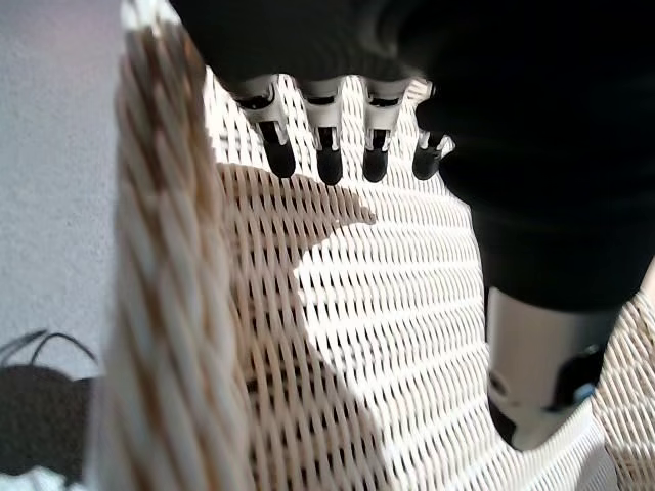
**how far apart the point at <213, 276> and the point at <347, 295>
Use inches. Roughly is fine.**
Straight line: 4 inches.

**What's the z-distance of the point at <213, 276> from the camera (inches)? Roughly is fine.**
Somewhere near 3 inches.

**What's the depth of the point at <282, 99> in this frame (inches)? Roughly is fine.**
The point at <282, 99> sits about 8 inches away.

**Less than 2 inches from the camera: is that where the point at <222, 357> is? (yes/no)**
no

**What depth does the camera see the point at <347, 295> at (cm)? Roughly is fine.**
Maybe 18 centimeters.

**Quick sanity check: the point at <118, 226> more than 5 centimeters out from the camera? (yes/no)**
yes

